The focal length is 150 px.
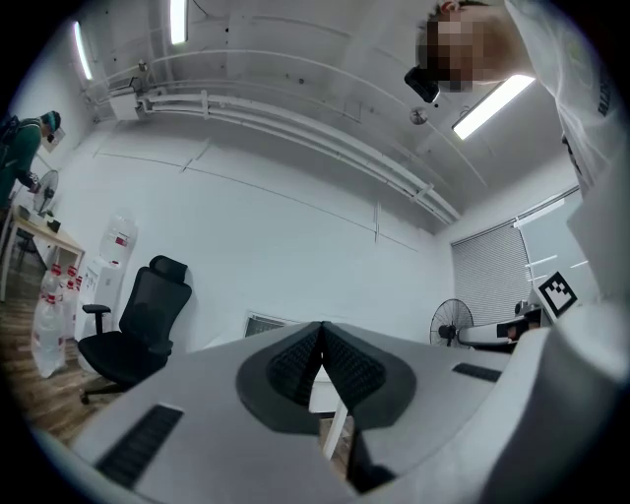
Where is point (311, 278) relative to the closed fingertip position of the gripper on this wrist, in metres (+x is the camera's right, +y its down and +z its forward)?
(-0.046, 0.193, 1.240)

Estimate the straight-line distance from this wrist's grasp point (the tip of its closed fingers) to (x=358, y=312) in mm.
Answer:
1455

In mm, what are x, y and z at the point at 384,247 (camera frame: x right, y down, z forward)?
(849, -48, 1737)

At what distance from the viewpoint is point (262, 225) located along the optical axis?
134.7 cm

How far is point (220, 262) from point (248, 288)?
0.339 meters

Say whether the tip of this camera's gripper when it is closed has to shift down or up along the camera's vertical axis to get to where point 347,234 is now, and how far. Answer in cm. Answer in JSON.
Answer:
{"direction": "up", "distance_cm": 23.9}

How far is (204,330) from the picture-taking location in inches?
37.04

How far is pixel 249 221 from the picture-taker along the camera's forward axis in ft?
4.325

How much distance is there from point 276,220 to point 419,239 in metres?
2.113

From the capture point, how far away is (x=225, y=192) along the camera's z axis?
1.325 meters

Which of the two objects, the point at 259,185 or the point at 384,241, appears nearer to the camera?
the point at 259,185

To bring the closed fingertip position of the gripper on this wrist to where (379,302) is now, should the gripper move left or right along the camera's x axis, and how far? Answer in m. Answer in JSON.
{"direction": "right", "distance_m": 0.685}

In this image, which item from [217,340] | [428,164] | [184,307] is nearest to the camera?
[217,340]

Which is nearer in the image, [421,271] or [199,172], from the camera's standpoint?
[199,172]

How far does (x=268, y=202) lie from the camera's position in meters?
1.439

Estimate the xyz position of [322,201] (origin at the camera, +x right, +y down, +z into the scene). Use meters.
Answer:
(0.077, -0.579, 1.655)

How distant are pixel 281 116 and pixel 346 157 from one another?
2.729ft

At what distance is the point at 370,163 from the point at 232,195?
153.2cm

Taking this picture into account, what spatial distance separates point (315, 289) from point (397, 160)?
2368 millimetres

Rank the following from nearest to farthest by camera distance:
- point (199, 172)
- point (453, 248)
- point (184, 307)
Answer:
point (184, 307)
point (199, 172)
point (453, 248)

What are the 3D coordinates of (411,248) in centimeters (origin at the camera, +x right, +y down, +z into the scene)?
(138.1, -4.2, 191.2)

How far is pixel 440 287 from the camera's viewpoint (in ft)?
5.861

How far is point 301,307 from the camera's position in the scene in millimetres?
1243

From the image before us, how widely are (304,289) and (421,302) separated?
63.39 inches

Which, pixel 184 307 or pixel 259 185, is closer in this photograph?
pixel 184 307

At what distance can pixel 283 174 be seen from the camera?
1612 mm

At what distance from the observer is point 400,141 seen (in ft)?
5.996
